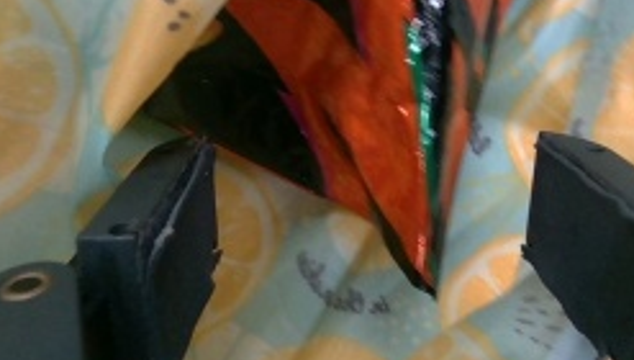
Query: Using depth, how far is the red foil snack packet near column 388, row 39 from the surface at column 414, row 232?
Result: Around 3.4cm.
Query: is the surface at column 242, row 348 nearer to camera compared to the red foil snack packet near column 388, row 39
Yes or no?
Result: No.
Query: More than 4.7cm between the camera and the surface at column 406, row 93? Yes or no?
Result: Yes.
Query: Depth to the surface at column 180, row 225, please.
Result: Around 7.8cm.
